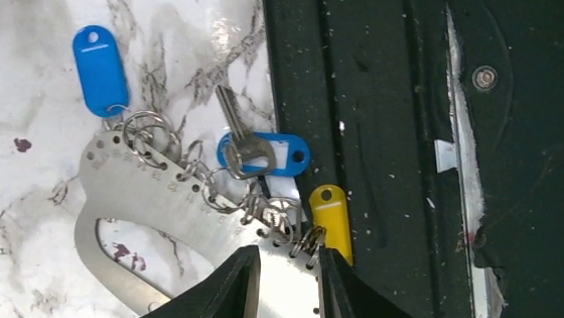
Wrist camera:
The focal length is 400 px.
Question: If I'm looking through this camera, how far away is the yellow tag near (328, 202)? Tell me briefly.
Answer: About 0.210 metres from the camera.

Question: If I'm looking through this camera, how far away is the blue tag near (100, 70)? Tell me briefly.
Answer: About 0.205 metres from the camera.

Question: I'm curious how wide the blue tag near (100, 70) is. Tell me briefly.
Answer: 0.024 metres, roughly.

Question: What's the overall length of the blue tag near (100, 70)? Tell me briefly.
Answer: close to 0.048 metres

